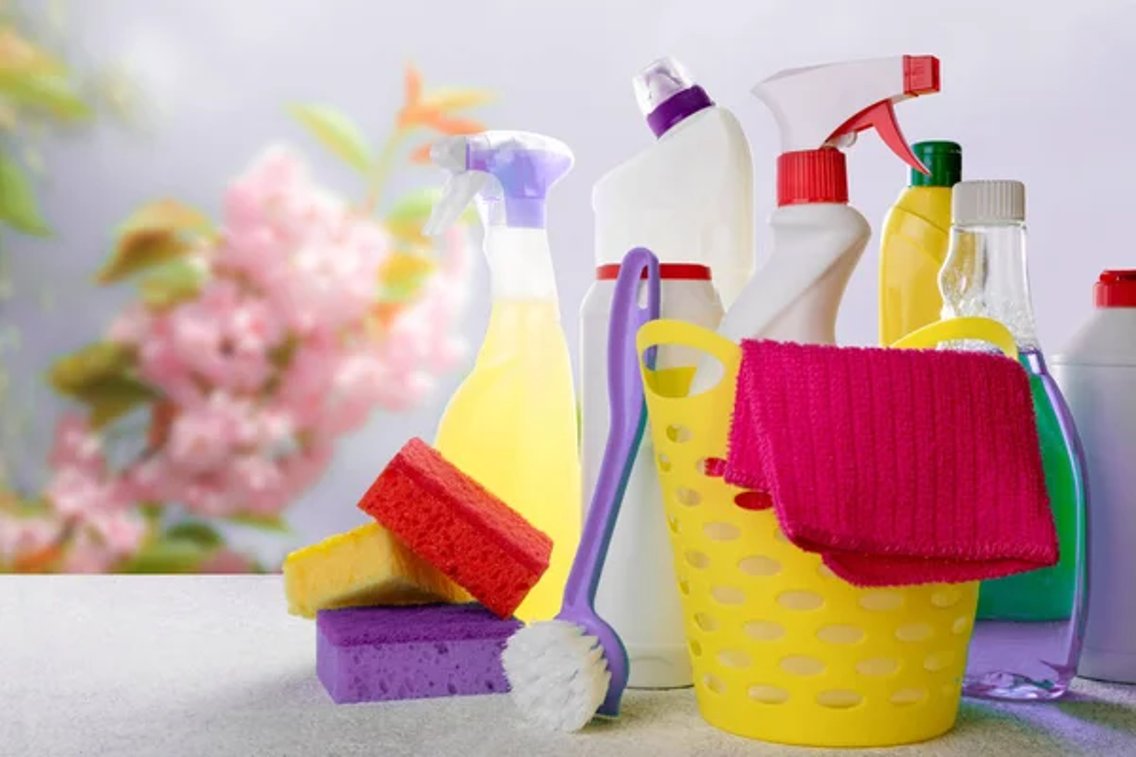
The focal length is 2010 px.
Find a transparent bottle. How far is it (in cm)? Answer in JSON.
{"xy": [1046, 595], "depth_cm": 104.0}
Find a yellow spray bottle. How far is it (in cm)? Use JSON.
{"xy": [515, 347], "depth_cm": 116.9}
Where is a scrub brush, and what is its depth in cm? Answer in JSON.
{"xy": [578, 634], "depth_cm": 97.7}
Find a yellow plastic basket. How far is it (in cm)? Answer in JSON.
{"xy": [790, 597], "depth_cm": 92.9}
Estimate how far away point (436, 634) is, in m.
1.03
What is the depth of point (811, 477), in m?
0.89
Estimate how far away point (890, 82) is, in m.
0.99
